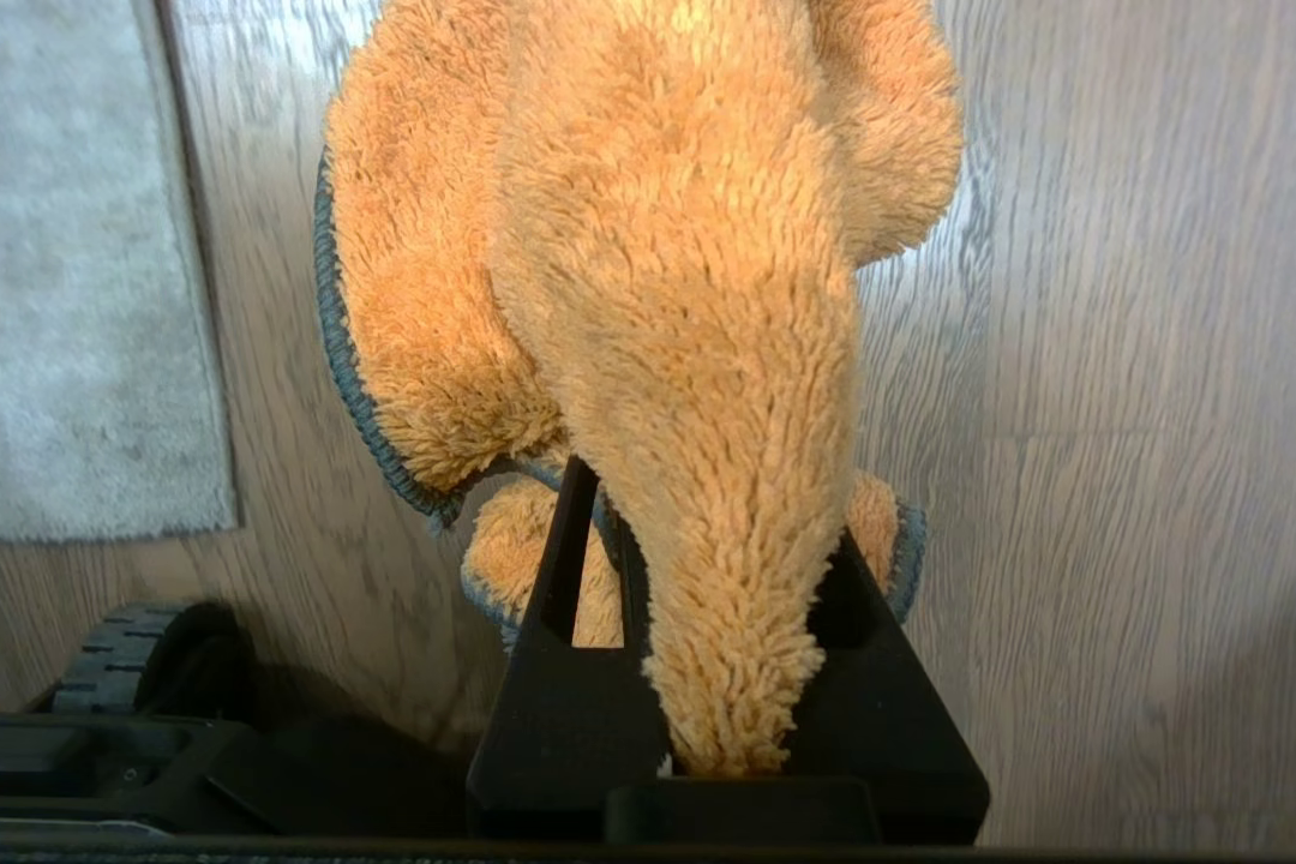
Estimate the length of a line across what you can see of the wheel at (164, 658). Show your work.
True size ≈ 12.5 cm
Edge pixels: (76, 655), (253, 662)
Size in pixels = √((253 - 76)² + (662 - 655)²) = 177 px
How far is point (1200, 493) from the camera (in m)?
0.538
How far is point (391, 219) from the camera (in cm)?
11.1
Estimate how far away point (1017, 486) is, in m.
0.539
